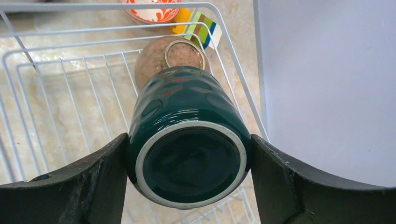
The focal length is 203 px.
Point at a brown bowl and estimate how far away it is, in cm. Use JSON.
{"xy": [153, 58], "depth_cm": 29.6}
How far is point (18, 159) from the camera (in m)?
0.265
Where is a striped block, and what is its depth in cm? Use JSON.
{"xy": [203, 28], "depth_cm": 41.3}
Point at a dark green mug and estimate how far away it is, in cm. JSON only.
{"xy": [187, 140], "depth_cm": 11.7}
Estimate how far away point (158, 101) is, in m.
0.128
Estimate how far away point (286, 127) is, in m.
0.451
